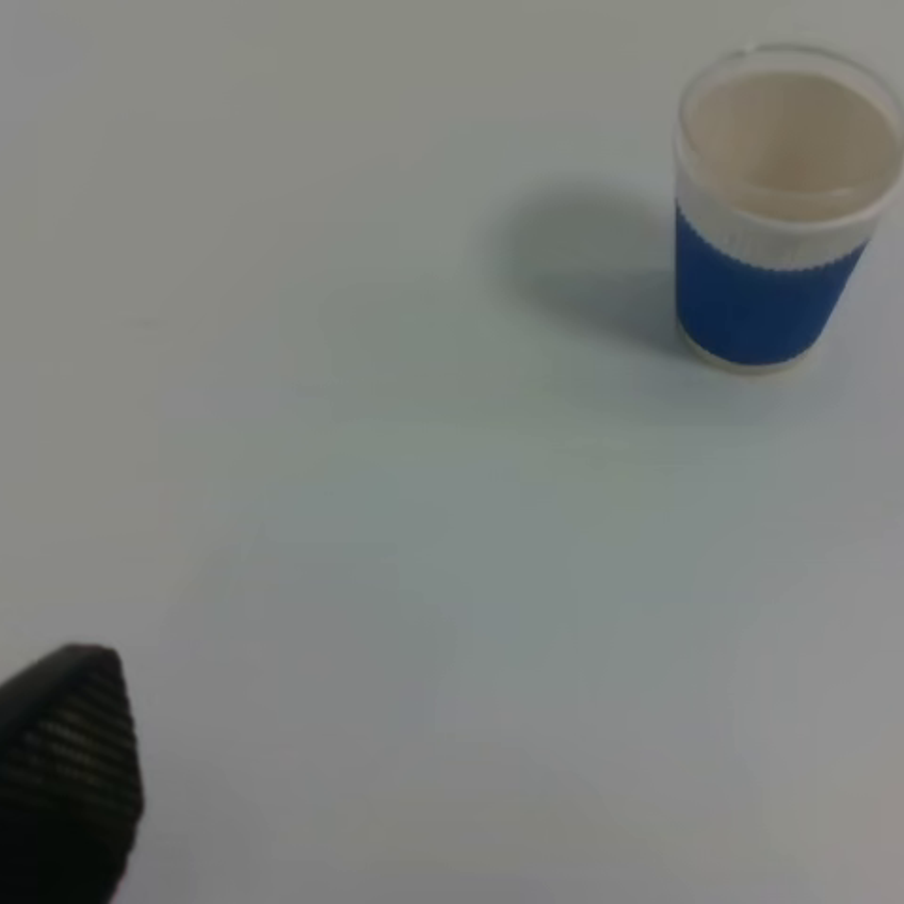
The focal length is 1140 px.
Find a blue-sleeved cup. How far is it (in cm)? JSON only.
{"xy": [793, 132], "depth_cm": 35.5}
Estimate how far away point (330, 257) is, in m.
0.445
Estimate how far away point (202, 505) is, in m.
0.386
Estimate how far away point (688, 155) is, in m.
0.336
